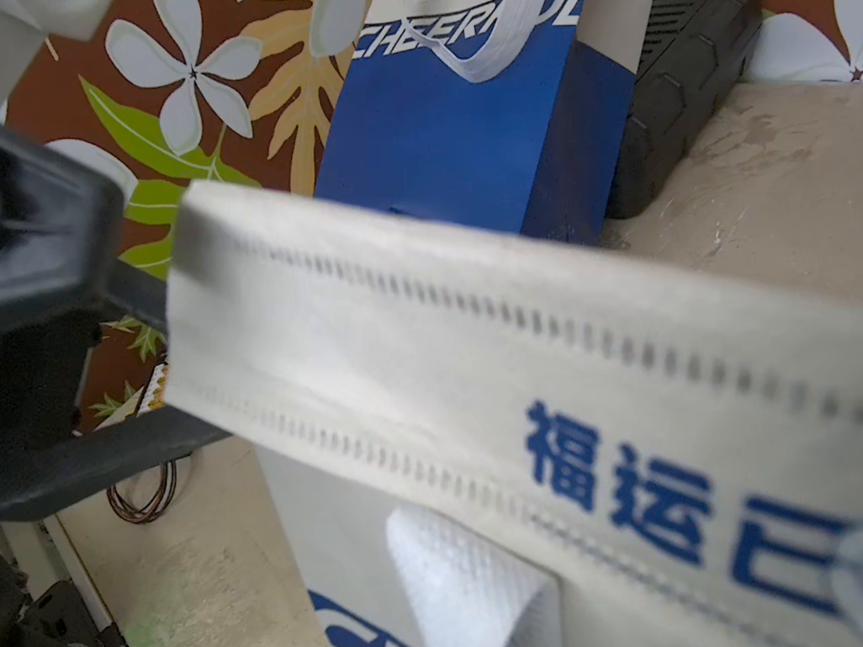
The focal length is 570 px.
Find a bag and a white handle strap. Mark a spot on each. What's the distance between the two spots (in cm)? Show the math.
Bag: pixel (481, 112), depth ~ 36.6 cm
White handle strap: pixel (486, 62), depth ~ 35.8 cm
Gap in the image plane ~ 2.5 cm
Depth gap = 36.6 - 35.8 = 0.8 cm
Distance = sqrt(gap in the image plane**2 + depth gap**2) = sqrt(2.5**2 + 0.8**2) = 2.6 cm
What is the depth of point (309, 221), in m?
0.08
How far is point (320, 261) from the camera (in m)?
0.08
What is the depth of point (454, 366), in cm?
7.7
